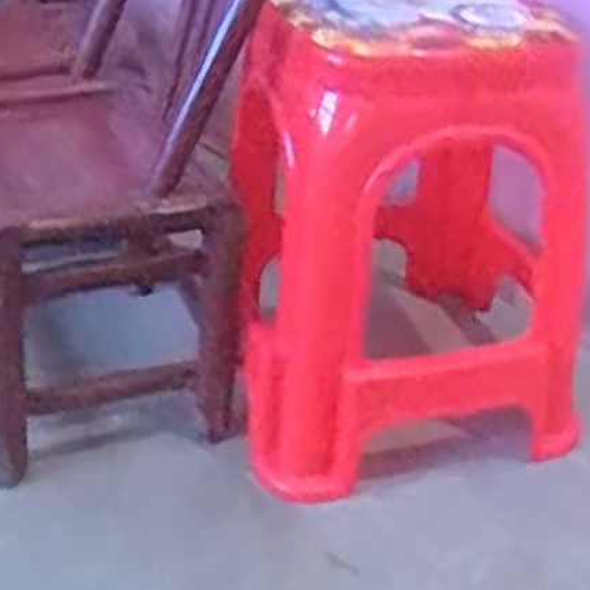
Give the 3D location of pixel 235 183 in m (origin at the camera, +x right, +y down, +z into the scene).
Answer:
(-0.060, -0.112, 1.127)

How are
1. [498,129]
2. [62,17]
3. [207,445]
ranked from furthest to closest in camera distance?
1. [62,17]
2. [207,445]
3. [498,129]

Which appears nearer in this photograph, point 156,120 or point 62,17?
point 156,120

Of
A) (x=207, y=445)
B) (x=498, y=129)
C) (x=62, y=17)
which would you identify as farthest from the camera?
(x=62, y=17)

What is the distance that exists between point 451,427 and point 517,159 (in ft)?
1.078

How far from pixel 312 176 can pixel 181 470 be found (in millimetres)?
387

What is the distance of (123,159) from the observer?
129.2 centimetres

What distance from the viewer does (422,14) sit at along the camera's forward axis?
3.633ft

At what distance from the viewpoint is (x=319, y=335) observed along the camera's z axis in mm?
1119

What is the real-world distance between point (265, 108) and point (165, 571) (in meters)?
0.476

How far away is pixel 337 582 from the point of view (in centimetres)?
109.2

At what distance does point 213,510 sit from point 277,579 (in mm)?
123

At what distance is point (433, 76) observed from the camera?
1.133m

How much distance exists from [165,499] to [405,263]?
466 millimetres

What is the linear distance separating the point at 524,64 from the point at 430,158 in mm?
230

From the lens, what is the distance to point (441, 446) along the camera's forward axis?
126.5 centimetres

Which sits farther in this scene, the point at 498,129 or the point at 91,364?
the point at 91,364

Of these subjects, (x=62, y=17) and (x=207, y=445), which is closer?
(x=207, y=445)

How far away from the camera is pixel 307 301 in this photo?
1.119 metres

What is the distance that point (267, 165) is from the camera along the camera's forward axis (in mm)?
1077

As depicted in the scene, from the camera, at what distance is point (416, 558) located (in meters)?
1.106

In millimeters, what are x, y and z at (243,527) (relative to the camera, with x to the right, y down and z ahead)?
(-55, 248, 1165)

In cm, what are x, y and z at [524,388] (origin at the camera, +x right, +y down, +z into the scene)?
(24.9, 10.2, 117.7)
